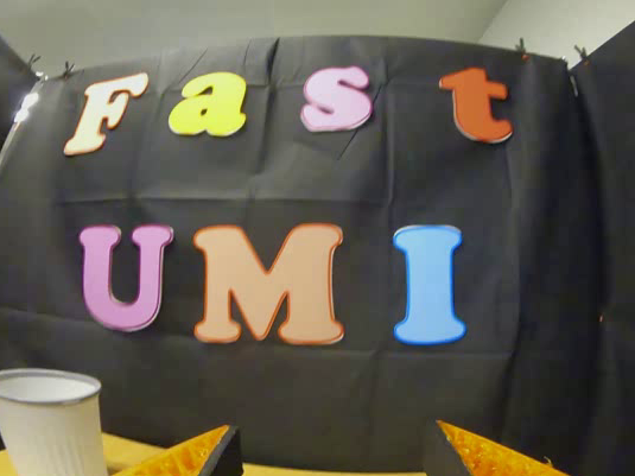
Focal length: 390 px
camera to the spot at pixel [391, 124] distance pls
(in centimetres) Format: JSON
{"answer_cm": 88.0}
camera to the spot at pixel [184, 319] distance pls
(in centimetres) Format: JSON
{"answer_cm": 83.2}
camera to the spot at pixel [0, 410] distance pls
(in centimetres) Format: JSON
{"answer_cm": 38.6}
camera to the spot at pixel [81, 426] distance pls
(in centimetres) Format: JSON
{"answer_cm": 44.9}
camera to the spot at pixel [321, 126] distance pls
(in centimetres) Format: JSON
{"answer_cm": 90.5}
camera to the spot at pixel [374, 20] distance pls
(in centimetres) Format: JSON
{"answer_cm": 178.2}
